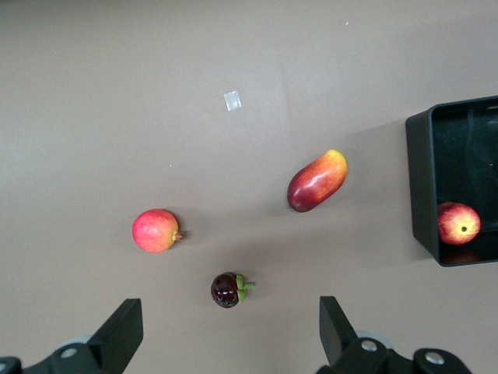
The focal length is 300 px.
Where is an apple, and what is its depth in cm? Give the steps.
Position in the image: (459, 222)
Endpoints: (459, 203), (459, 245)
Apparent size = 245 − 203 = 42 px
True size ≈ 6.7 cm
Distance from the camera = focal length × true size / apparent size = 300 × 6.7 / 42 = 47.9 cm
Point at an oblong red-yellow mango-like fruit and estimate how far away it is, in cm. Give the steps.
Position in the image: (319, 179)
Endpoints: (288, 202), (346, 160)
Apparent size = √((346 − 288)² + (202 − 160)²) = 72 px
True size ≈ 11.5 cm
Distance from the camera = focal length × true size / apparent size = 300 × 11.5 / 72 = 47.9 cm
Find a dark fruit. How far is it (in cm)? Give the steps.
Position in the image: (229, 288)
Endpoints: (216, 303), (241, 275)
Apparent size = √((241 − 216)² + (303 − 275)²) = 38 px
True size ≈ 6.7 cm
Distance from the camera = focal length × true size / apparent size = 300 × 6.7 / 38 = 52.9 cm
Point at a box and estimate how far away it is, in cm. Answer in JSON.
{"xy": [452, 138], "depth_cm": 51.3}
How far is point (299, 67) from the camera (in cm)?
51.2
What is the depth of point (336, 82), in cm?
51.2
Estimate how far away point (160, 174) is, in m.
0.559
